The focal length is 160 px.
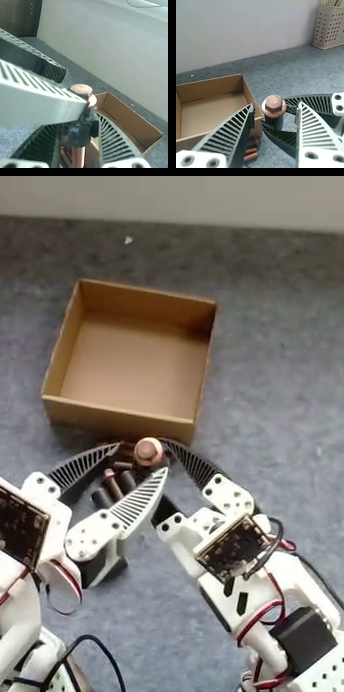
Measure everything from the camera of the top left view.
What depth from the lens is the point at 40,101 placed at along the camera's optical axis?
0.059m

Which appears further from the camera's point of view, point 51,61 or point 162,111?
point 162,111

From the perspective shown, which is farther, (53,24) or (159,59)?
(53,24)

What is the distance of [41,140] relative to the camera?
0.089 m

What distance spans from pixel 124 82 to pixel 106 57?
0.105m

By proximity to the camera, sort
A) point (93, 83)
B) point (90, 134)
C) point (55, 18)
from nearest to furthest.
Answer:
point (90, 134) < point (93, 83) < point (55, 18)

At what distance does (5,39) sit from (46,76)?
3.3 centimetres

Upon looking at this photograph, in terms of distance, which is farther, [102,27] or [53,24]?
[53,24]

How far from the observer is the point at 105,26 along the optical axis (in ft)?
1.704

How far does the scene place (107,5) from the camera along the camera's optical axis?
502 millimetres

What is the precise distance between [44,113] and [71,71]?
1.628ft

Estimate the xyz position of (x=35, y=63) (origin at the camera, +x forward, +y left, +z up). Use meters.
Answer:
(0.104, 0.032, 0.014)

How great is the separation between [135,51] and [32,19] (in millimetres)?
480

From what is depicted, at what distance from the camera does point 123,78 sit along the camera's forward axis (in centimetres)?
51.0

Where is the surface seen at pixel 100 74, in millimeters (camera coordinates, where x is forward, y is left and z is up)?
(562, -59, 36)

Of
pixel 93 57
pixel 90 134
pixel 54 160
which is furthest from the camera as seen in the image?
pixel 93 57

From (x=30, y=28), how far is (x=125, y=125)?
592 millimetres

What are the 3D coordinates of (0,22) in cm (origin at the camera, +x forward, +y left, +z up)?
(61.9, 32.0, 23.6)

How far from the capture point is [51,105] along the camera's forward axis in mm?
64

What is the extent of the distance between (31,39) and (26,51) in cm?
66.7

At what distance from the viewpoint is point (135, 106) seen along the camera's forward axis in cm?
47.2

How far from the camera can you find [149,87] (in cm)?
46.1

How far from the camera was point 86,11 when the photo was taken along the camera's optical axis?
0.557 metres
